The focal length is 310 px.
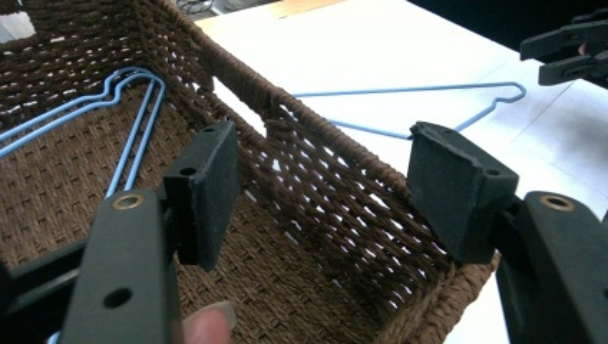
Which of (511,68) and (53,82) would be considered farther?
(511,68)

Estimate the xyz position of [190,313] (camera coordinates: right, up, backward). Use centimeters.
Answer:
(-7.6, -9.3, -20.5)

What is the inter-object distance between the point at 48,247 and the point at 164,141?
0.415 feet

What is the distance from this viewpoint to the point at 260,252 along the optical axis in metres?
0.240

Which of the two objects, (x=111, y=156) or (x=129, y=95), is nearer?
(x=111, y=156)

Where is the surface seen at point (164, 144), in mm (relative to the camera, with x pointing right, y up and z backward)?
(-136, 27, -301)

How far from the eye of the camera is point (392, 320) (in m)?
0.182

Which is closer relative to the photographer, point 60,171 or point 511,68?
point 60,171

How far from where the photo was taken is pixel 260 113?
21.8cm

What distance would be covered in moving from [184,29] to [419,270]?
24.6cm

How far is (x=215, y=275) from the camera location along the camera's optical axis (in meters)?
0.224

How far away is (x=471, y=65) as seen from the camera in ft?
1.590

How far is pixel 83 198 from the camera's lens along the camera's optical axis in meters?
0.253

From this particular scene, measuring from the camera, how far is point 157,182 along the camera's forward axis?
27.0 cm

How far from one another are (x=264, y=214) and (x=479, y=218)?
0.654 ft

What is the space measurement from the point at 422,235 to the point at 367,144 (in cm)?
19.5

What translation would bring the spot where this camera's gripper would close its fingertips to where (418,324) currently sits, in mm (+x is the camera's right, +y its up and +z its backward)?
(36, -60, -4)

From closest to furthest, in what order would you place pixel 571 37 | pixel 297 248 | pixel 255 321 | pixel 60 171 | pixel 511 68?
pixel 255 321, pixel 297 248, pixel 60 171, pixel 571 37, pixel 511 68

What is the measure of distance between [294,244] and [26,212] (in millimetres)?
209

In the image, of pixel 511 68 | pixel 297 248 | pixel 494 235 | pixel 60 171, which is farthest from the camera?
pixel 511 68

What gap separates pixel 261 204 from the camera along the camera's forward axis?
0.265 m

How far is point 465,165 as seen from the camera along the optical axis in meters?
0.084

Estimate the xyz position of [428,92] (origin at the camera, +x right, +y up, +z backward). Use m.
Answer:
(0.169, 0.109, -0.422)

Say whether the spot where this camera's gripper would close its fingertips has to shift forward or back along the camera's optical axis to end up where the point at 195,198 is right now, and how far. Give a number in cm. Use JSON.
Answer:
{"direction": "back", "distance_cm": 3.0}

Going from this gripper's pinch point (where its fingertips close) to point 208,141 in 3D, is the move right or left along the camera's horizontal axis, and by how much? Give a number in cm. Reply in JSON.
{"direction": "left", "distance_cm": 3.4}

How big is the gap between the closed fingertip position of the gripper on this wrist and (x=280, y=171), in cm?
12.1

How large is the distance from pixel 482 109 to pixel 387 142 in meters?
0.164
